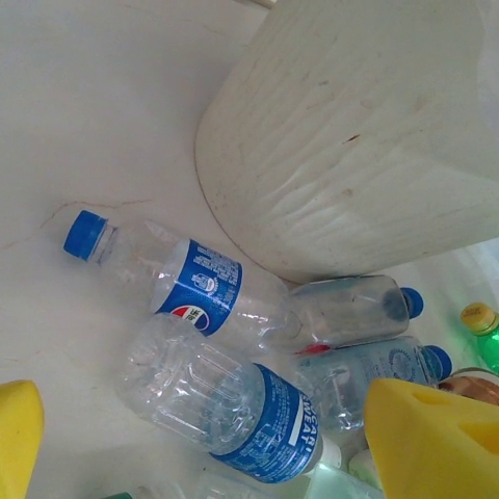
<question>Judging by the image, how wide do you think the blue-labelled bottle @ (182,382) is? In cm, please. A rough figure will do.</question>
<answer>That'd be about 6 centimeters.</answer>
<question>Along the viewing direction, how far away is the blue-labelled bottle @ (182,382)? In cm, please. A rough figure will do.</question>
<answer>Maybe 23 centimeters.</answer>
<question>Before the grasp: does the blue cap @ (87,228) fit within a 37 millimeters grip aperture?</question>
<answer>yes</answer>
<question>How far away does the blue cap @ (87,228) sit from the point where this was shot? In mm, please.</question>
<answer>That's 257 millimeters.</answer>
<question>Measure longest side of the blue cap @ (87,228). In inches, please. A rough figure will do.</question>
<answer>Roughly 1 inch at its longest.</answer>
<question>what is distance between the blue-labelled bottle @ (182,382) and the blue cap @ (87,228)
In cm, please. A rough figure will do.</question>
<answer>Approximately 11 centimeters.</answer>
